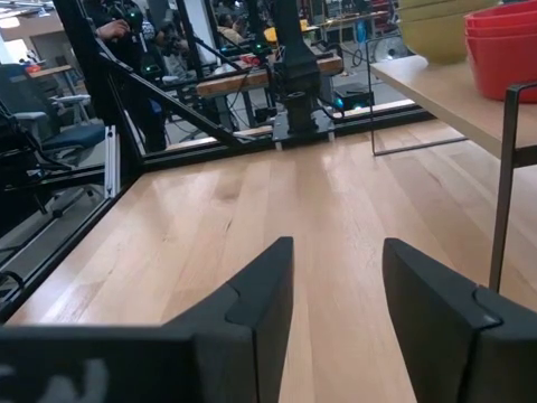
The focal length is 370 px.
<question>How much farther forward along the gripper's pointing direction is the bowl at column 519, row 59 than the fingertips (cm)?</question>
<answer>Roughly 16 cm.</answer>
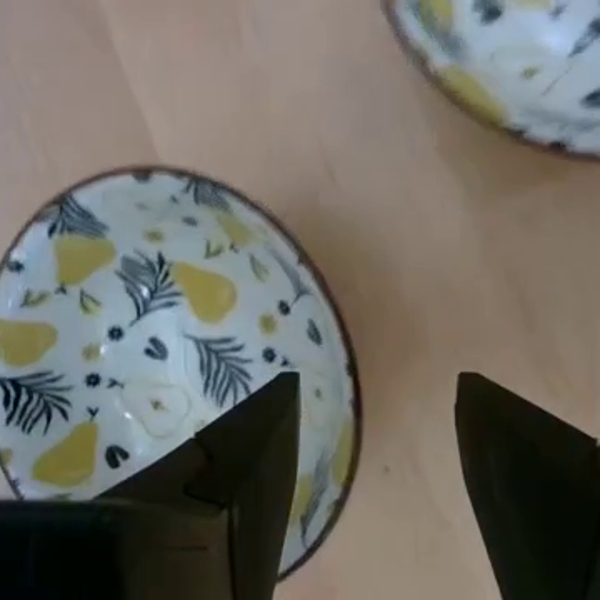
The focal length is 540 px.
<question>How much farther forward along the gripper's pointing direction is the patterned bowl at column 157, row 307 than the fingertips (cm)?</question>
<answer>Roughly 8 cm.</answer>
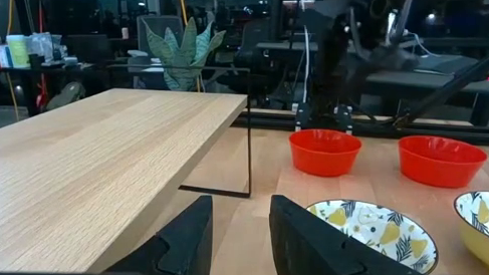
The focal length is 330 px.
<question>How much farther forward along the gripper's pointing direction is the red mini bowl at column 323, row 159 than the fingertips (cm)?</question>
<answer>Roughly 39 cm.</answer>
